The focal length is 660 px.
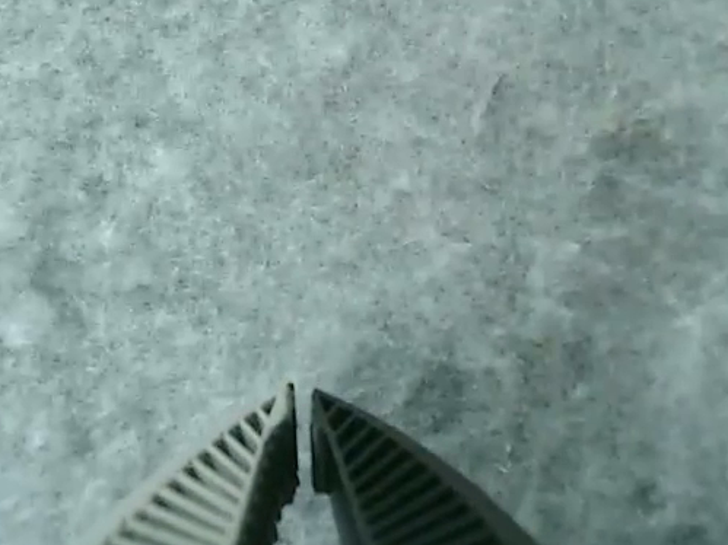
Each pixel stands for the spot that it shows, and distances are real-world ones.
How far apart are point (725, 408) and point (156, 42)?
15.8 centimetres

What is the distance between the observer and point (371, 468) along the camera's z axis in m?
0.101

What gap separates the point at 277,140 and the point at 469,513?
0.341 feet

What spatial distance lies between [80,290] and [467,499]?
10.7 cm

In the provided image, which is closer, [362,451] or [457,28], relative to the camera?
[362,451]

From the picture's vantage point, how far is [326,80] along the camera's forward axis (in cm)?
16.4

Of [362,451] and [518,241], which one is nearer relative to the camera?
[362,451]

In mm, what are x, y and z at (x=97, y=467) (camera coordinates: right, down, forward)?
(-58, 42, 143)

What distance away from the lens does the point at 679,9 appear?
0.161 m

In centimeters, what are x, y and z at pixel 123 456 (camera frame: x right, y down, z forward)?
(-5.2, 4.0, 14.3)

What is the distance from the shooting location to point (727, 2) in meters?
0.160

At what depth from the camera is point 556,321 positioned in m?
0.144

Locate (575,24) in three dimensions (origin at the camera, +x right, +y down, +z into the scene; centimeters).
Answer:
(5.1, -6.0, 16.2)

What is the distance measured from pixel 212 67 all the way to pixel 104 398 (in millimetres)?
85

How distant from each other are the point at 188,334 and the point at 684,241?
0.113m

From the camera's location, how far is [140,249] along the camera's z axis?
0.156m

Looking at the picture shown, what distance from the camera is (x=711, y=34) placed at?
158mm

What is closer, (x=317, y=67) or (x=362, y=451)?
(x=362, y=451)

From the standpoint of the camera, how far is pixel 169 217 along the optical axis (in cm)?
15.8

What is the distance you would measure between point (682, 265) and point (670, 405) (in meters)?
0.031

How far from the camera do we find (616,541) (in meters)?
0.131
